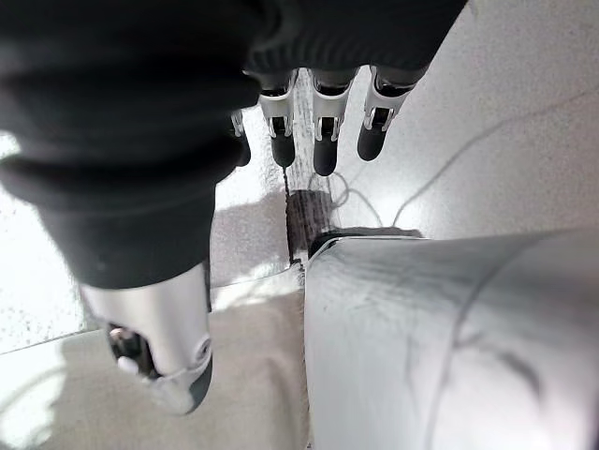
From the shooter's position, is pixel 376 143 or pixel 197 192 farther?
pixel 376 143

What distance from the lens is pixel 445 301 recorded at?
0.353 ft

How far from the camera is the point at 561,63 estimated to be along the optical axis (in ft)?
2.007

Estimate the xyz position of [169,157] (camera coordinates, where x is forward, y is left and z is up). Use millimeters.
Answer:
(65, 25, 18)

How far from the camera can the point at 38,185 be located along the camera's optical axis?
0.192ft

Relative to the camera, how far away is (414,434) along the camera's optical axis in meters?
0.100

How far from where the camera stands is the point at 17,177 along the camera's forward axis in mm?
58

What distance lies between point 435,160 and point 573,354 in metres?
0.575

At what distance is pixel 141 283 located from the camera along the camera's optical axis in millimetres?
78

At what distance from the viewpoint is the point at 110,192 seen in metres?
0.062

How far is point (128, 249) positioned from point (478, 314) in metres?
0.105

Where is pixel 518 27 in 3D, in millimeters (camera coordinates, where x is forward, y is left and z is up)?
(647, -518, 469)

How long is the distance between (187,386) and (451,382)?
8.4 cm

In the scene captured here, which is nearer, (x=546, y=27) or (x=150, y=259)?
(x=150, y=259)

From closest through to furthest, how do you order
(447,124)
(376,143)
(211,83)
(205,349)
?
1. (211,83)
2. (205,349)
3. (376,143)
4. (447,124)

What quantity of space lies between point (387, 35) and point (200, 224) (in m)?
0.067

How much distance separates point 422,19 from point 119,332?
0.112 m

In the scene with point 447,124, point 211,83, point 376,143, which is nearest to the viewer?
point 211,83

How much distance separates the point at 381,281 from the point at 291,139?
0.321 ft

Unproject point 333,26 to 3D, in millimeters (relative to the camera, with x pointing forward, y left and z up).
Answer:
(68, -11, 49)

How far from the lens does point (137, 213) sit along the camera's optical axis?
0.067 m

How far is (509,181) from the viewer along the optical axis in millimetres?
593

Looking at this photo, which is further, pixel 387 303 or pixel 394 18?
pixel 387 303
